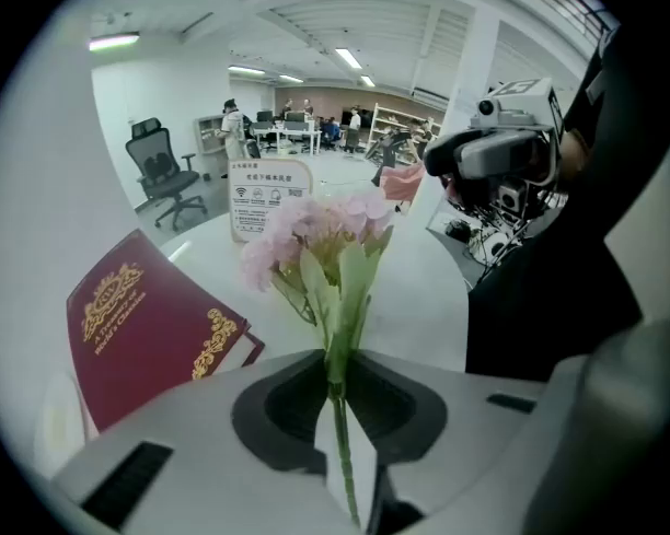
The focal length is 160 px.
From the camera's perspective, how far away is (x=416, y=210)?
1709mm

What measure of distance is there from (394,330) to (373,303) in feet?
0.14

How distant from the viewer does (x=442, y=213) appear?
189.2cm

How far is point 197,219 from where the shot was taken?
1602mm

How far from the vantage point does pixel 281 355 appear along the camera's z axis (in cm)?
14.5

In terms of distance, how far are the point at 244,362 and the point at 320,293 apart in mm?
107

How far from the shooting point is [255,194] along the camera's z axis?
19.6 centimetres

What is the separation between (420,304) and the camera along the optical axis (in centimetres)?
20.4

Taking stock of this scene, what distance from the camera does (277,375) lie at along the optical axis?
0.07 metres

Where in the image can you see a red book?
(145, 324)

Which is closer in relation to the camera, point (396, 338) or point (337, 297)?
point (337, 297)

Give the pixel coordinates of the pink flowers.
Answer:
(321, 232)

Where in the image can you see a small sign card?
(272, 199)

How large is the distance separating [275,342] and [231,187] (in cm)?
20.7

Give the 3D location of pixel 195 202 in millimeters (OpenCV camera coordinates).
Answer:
(-1804, -840, 1659)

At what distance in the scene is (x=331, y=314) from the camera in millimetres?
96

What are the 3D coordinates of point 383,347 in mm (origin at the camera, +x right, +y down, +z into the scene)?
(52, 86, 162)

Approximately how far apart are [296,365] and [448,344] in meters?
0.19

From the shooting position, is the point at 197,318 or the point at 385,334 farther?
the point at 385,334

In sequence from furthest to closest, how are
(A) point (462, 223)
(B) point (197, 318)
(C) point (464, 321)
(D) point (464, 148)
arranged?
(A) point (462, 223) > (C) point (464, 321) > (B) point (197, 318) > (D) point (464, 148)
